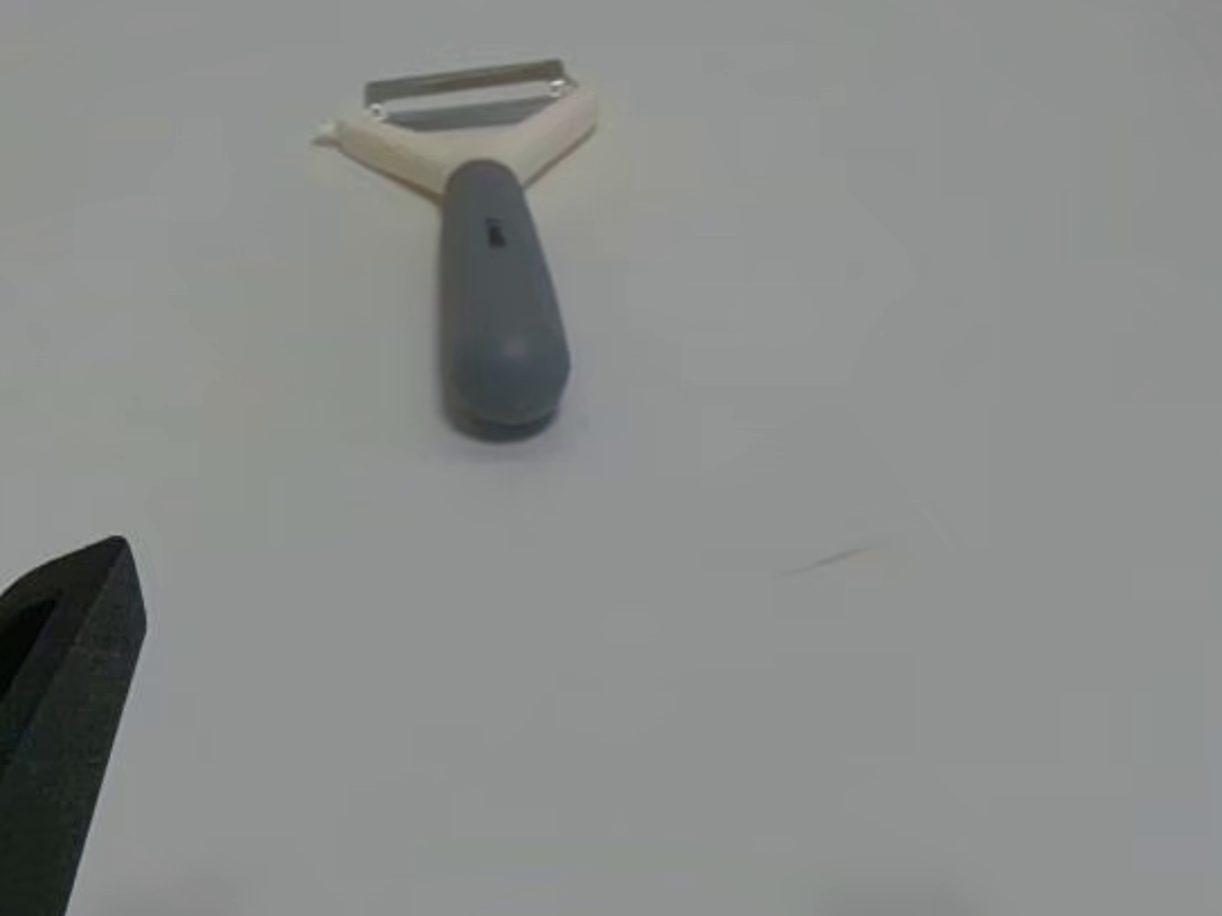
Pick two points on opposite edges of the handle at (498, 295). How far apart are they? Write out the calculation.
Real size ≈ 2.0 cm
Opposite edges: (442, 295), (554, 295)
Size in the image = 554 - 442 = 112 px
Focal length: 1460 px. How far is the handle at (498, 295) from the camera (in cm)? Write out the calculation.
Depth = focal length · real size / size in the image = 1460 · 2.0 / 112 = 26.1 cm
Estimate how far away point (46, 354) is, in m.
0.29
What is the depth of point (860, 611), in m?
0.23
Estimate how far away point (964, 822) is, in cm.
20.1
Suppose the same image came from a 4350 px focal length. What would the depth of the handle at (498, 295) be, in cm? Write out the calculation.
Depth = focal length · real size / size in the image = 4350 · 2.0 / 112 = 77.7 cm
